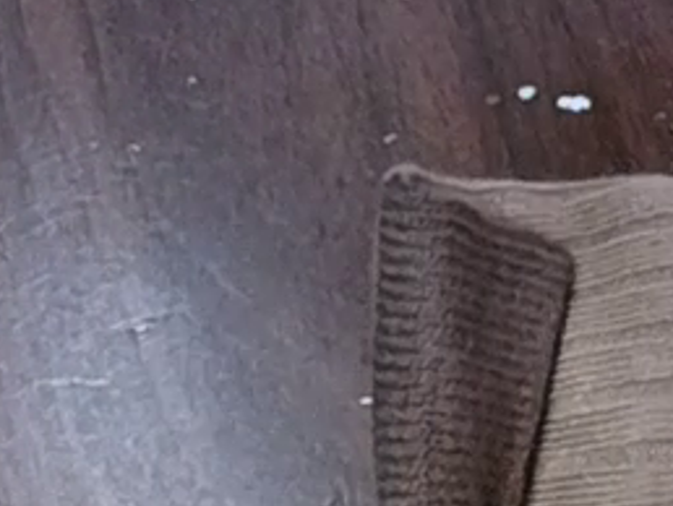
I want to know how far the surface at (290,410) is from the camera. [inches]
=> 4.5 in
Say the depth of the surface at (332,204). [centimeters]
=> 12.3 cm
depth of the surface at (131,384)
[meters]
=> 0.119 m
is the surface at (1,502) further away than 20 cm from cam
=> no
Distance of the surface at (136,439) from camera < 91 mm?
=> no
